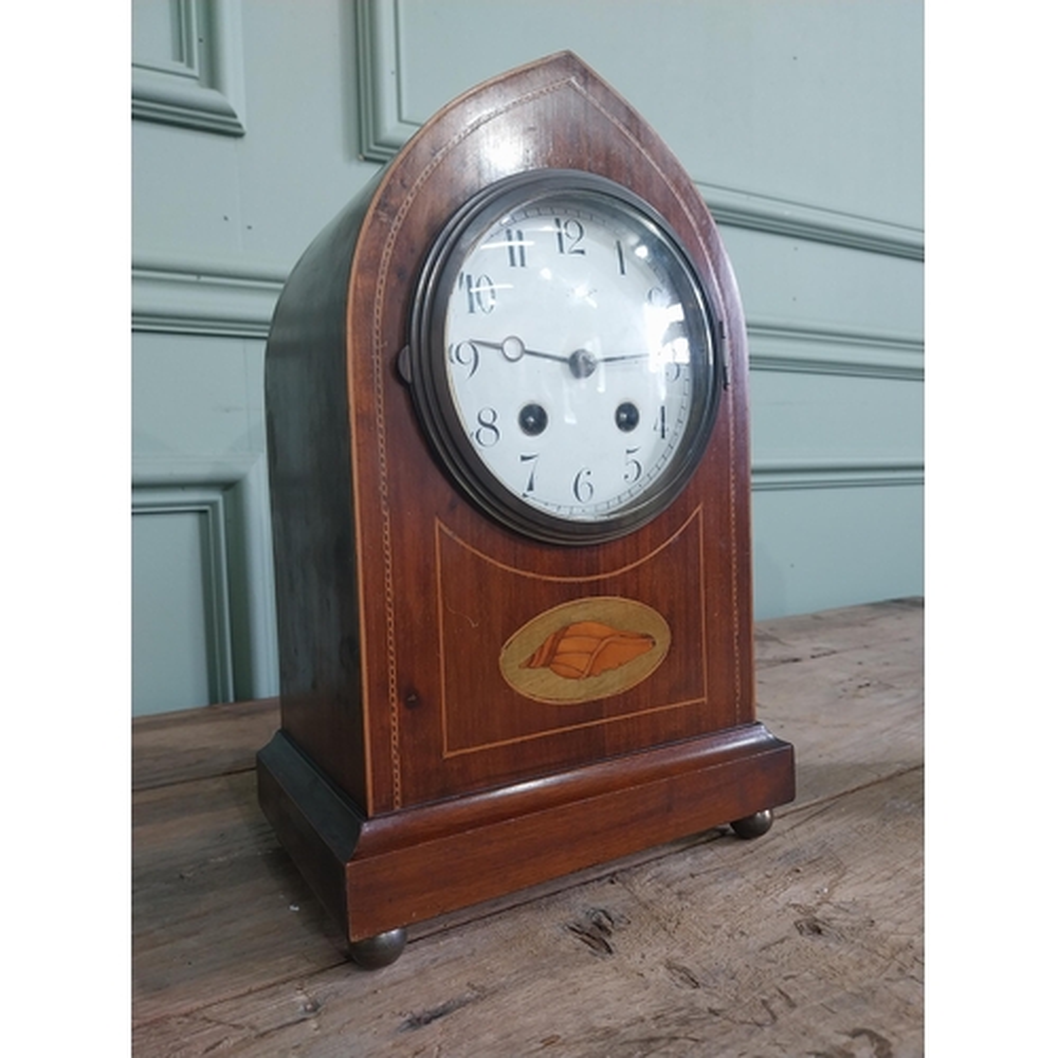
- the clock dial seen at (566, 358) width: 132 millimetres
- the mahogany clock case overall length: 280 millimetres
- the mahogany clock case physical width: 164 millimetres
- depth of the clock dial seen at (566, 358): 403 millimetres
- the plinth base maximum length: 175 millimetres
